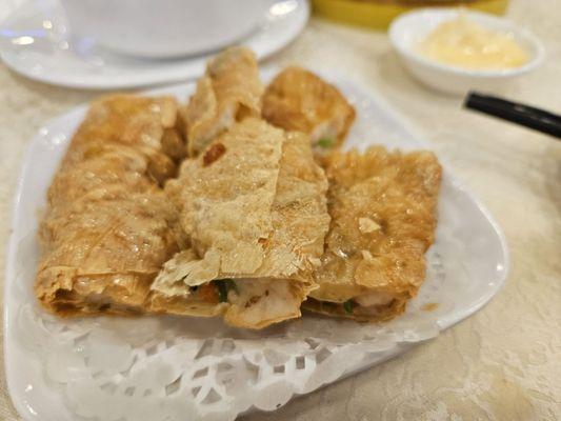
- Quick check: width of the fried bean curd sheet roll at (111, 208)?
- 1.9 inches.
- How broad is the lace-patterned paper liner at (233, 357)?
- 5.9 inches.
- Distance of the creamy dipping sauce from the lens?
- 14.2 inches.
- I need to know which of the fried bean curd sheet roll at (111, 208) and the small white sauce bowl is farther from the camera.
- The small white sauce bowl.
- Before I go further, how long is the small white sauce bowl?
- 2.9 inches.
